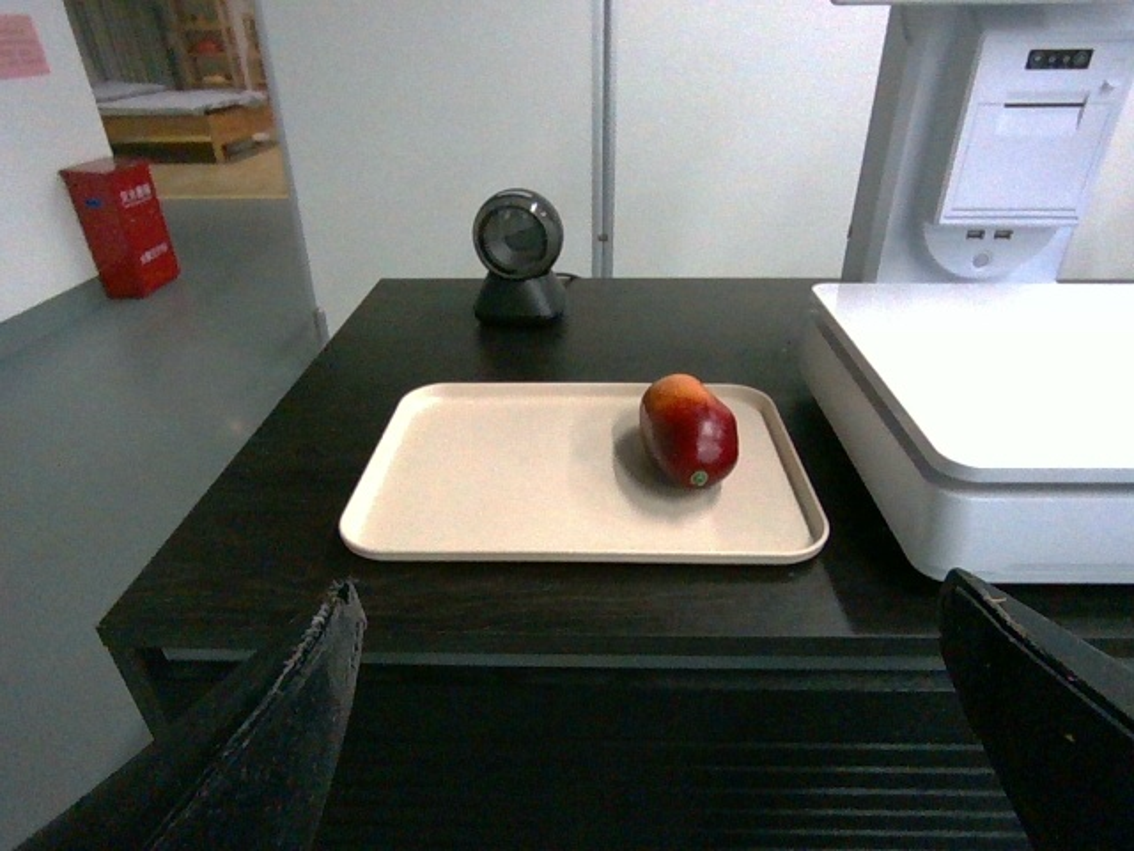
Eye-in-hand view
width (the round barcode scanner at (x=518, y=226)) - 8.1 cm.
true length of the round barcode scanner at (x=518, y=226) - 13.4 cm.
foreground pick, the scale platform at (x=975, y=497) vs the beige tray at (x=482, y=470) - The scale platform.
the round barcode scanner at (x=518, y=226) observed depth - 71.6 cm.
